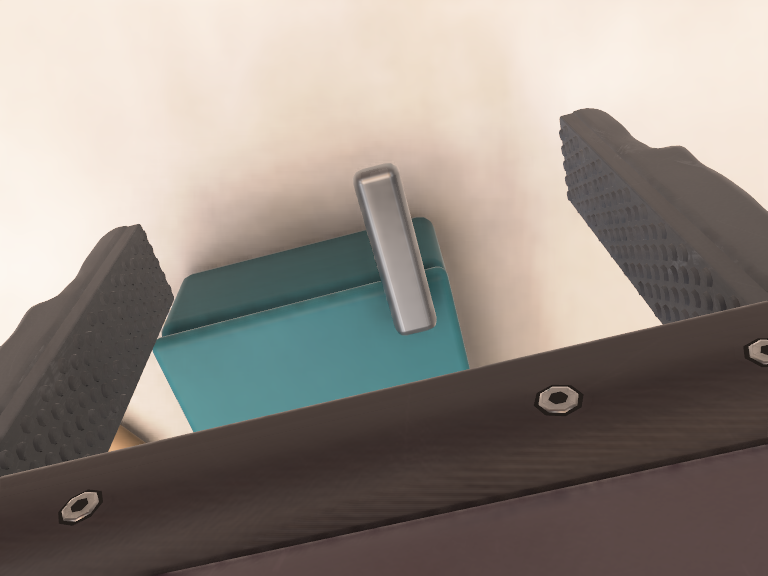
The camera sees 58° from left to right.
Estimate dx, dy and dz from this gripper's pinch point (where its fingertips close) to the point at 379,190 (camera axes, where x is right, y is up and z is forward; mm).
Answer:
(6, 4, -12)

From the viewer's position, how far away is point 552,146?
0.229 meters

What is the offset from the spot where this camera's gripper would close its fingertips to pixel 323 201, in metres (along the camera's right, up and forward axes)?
(-0.013, 0.009, 0.049)

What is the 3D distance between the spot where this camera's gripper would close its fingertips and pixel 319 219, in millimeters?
55

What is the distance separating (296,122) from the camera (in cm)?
22.1

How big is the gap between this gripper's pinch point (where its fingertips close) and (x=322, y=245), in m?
0.051

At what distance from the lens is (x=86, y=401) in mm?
135

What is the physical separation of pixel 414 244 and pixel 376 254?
0.010 metres

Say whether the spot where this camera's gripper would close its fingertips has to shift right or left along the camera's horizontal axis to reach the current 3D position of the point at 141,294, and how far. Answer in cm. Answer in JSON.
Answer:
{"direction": "left", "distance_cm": 5.2}

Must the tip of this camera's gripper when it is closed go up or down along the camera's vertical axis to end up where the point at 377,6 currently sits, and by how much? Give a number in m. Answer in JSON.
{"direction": "up", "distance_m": 0.063}

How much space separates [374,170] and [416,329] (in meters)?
0.047

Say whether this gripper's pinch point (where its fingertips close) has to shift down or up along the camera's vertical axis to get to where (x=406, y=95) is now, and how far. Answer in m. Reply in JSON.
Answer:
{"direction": "up", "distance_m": 0.040}

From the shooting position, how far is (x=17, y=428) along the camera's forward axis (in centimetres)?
11.3

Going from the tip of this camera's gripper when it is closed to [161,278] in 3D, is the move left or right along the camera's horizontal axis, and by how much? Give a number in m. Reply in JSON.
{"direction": "left", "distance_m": 0.052}

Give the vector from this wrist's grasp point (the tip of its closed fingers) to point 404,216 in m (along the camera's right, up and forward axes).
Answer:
(0.012, -0.002, -0.008)

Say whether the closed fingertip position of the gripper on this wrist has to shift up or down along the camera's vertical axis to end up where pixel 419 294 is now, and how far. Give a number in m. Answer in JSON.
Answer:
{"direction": "down", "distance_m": 0.022}

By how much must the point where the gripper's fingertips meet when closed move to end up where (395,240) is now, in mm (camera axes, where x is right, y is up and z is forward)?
(10, -8, -6)

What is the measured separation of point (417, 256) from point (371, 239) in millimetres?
13

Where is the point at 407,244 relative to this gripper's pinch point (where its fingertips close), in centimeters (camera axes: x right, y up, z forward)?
(1.3, -0.9, -0.5)

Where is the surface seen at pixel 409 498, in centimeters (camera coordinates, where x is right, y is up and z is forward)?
(0.2, -1.9, 6.3)
